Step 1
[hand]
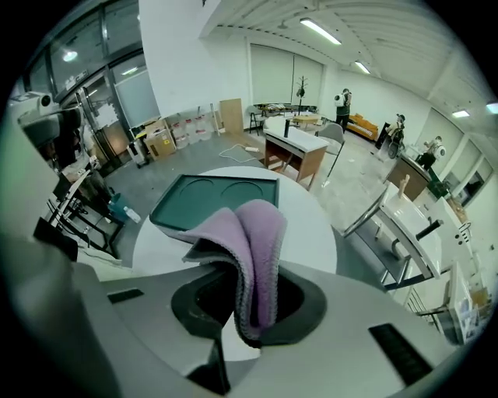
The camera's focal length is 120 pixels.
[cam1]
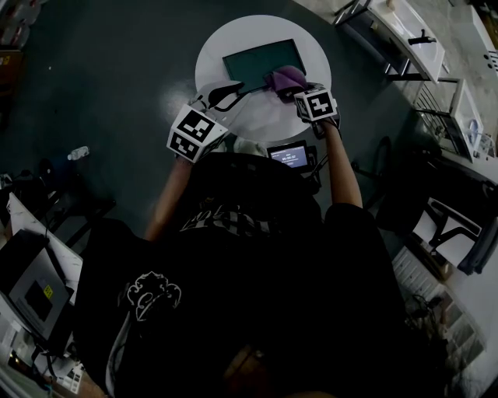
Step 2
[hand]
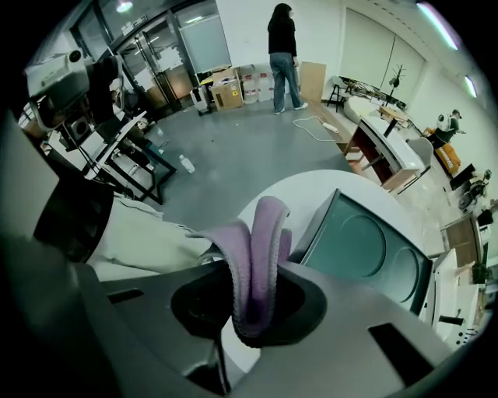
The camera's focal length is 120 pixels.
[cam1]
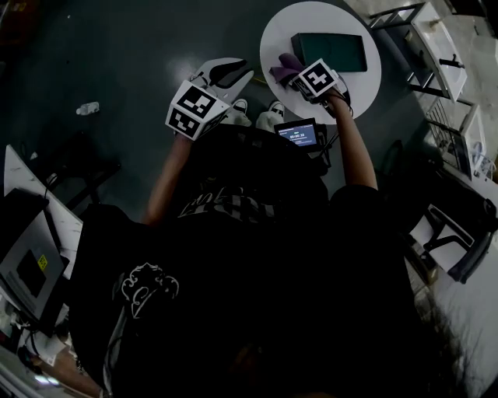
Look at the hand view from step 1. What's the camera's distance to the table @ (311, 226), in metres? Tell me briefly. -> Estimated at 0.242 meters.
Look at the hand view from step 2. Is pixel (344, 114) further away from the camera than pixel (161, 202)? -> Yep
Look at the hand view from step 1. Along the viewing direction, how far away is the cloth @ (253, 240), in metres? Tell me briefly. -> 0.089 meters or so.
